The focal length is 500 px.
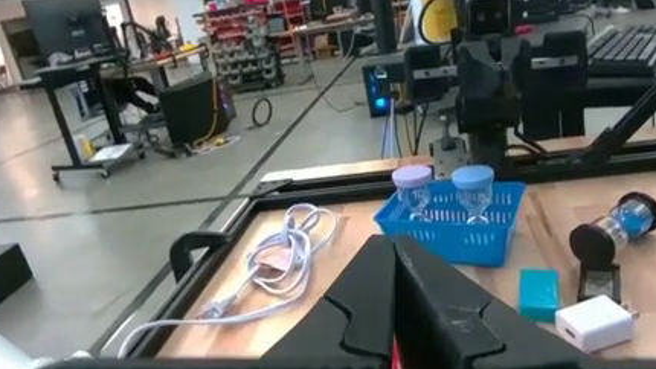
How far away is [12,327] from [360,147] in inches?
90.68

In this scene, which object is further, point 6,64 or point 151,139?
point 6,64

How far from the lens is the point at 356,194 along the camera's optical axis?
0.756 meters

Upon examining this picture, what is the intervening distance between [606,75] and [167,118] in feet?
12.699

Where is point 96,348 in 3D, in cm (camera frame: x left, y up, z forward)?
(90.1, -63.9, 197.8)

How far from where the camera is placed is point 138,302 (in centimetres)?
223.2

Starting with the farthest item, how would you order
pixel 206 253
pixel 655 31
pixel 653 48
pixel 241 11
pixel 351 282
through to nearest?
pixel 241 11
pixel 655 31
pixel 653 48
pixel 206 253
pixel 351 282

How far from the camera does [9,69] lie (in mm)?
5304

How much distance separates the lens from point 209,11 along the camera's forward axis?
4997 mm

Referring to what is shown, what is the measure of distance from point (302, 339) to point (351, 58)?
5.768 metres

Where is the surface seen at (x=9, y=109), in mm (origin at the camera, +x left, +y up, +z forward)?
(3622, 864, 5717)

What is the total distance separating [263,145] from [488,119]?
3.533m

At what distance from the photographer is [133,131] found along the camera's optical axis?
4.506 metres

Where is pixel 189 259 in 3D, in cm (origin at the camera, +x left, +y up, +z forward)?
(18.1, -9.9, 66.2)

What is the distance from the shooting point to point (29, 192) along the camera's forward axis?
13.365 ft

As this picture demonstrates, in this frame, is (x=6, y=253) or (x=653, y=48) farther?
(x=6, y=253)

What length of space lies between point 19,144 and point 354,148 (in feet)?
12.680

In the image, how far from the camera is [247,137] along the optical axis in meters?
4.409

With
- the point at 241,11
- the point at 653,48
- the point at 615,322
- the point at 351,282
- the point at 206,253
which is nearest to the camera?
the point at 351,282

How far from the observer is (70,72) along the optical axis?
3719 millimetres

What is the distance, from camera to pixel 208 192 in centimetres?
333.6

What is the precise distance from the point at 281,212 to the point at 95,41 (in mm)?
3646
